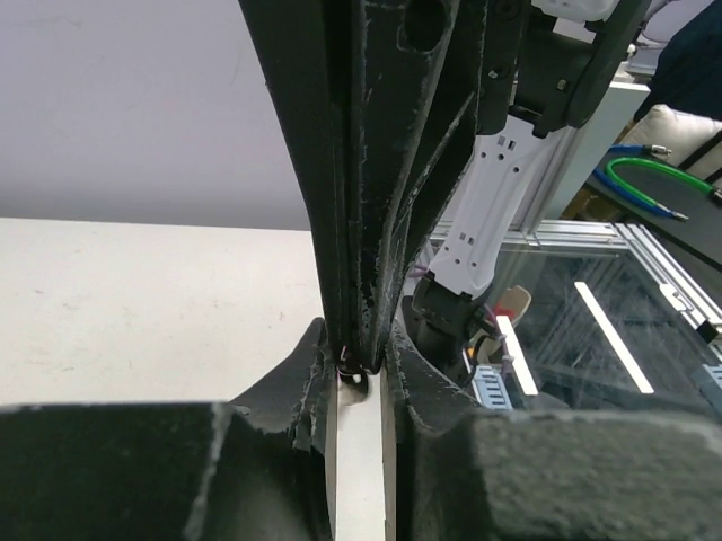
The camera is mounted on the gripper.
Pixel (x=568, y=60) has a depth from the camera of 0.345m.
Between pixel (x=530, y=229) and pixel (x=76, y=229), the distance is 0.808m.
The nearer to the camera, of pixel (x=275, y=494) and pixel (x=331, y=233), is pixel (x=275, y=494).
